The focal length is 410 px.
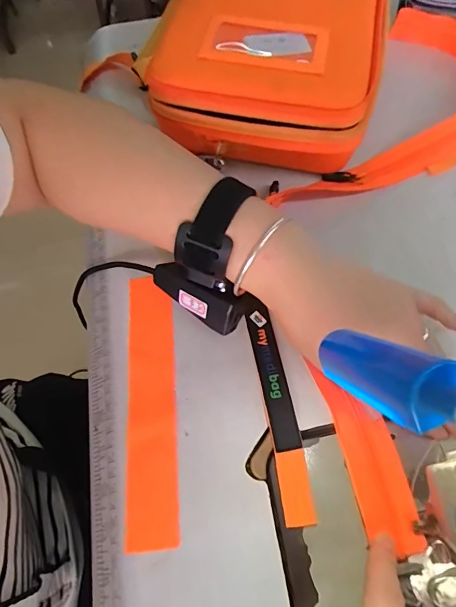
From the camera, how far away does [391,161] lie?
36.5cm

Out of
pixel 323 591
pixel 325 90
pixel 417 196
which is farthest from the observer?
pixel 417 196

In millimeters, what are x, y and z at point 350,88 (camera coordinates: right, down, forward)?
(96, -167, 316)

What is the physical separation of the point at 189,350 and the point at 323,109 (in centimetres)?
21.2

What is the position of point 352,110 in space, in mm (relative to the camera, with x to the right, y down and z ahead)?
(95, -148, 310)

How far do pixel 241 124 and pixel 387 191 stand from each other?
141 mm

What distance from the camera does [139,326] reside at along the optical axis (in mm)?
319

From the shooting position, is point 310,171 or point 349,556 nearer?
point 349,556

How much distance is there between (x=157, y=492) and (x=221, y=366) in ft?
0.307

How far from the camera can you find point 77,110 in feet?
0.849

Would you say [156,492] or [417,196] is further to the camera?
[417,196]

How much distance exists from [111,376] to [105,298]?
0.220 ft

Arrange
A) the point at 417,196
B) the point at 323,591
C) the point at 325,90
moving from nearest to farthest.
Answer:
the point at 323,591 < the point at 325,90 < the point at 417,196

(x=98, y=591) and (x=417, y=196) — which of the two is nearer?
(x=98, y=591)

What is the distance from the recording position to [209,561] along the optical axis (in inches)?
9.66

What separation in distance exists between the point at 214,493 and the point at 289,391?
0.270 feet

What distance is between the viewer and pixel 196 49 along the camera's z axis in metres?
0.328

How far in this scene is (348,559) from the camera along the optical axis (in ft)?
0.800

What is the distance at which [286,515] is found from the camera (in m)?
0.254

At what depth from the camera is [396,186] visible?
360 millimetres

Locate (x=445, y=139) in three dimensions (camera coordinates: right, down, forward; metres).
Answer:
(0.197, -0.148, 0.367)

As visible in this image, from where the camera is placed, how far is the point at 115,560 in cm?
25.4

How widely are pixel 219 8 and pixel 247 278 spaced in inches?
9.93
